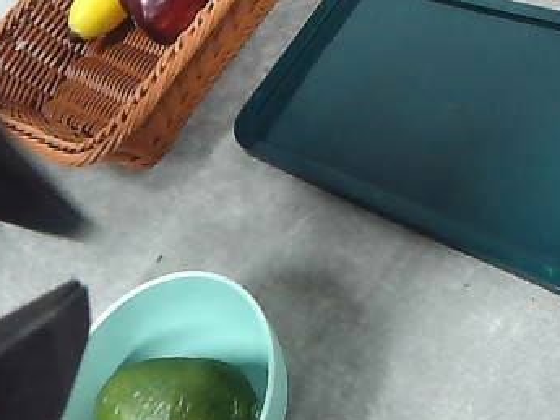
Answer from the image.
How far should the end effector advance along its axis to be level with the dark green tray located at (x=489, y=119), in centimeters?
29
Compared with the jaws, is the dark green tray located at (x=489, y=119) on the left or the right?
right
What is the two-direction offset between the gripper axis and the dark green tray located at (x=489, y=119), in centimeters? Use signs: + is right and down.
(8, 8)
